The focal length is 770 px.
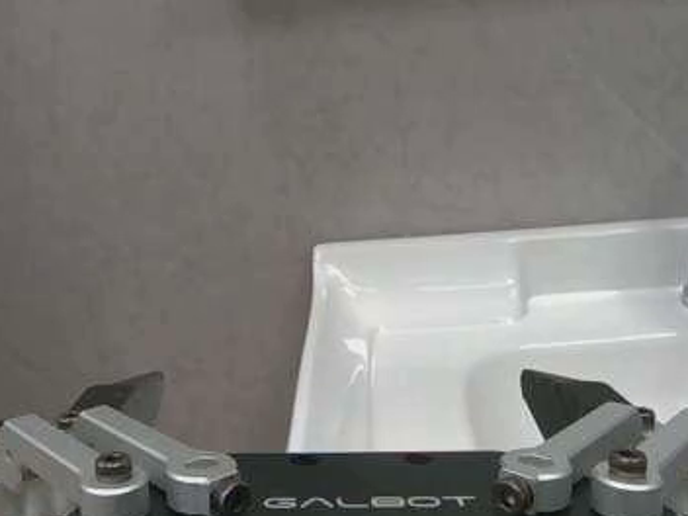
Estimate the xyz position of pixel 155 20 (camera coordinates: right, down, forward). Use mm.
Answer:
(-195, -245, 771)

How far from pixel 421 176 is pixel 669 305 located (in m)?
0.282

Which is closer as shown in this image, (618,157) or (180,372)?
(618,157)

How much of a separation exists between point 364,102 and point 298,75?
7.5 cm

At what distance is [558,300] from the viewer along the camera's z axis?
2.705 feet

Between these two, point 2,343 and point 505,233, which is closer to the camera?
point 505,233

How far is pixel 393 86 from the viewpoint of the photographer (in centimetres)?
78.9

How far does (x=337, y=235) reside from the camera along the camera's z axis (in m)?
0.850

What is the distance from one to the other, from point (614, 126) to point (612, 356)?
23.5 centimetres

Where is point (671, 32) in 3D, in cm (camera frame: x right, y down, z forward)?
(32.4, -22.4, 76.4)

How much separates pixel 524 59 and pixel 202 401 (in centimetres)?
53.7

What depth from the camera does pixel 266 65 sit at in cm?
78.5

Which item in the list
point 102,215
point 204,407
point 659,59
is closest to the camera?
point 659,59

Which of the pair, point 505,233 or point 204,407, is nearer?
point 505,233

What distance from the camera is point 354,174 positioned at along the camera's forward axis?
825mm

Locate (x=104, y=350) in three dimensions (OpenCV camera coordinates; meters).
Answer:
(-0.286, 0.110, 0.912)

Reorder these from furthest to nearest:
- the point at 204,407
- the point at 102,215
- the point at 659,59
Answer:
the point at 204,407 > the point at 102,215 > the point at 659,59

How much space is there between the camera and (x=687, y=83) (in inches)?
30.78

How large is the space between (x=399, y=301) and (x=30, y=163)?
0.432 m

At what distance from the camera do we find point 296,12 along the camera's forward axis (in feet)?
2.509

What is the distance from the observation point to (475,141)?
2.652 ft

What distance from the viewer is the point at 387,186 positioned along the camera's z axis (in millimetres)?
828

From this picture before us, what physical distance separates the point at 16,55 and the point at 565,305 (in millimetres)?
635
